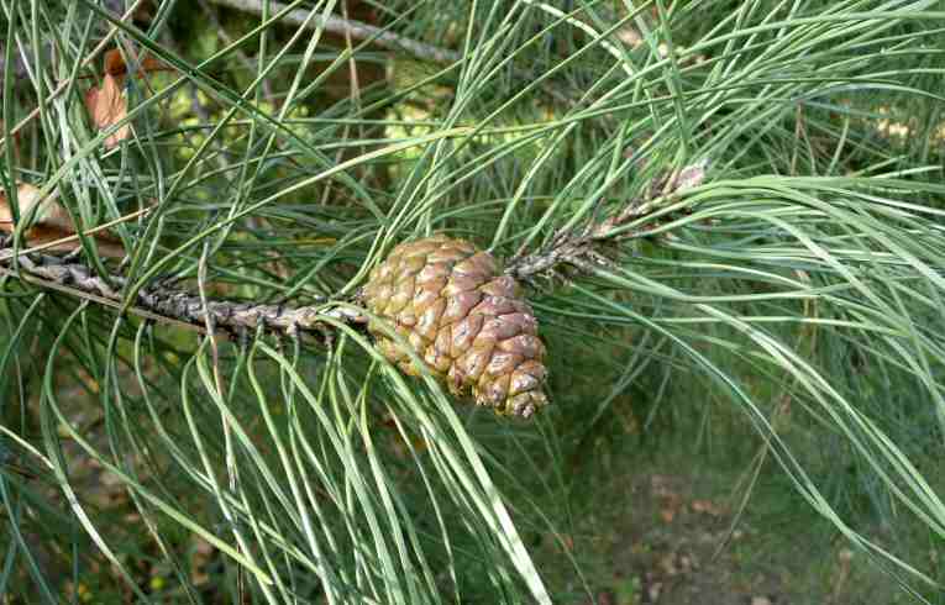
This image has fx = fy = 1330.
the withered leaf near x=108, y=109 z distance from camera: 59.2 cm
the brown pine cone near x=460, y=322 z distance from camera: 49.7 cm
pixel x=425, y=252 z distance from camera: 51.7 cm
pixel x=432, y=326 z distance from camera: 50.0 cm
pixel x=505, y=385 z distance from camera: 49.1 cm
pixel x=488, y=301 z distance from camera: 50.1 cm
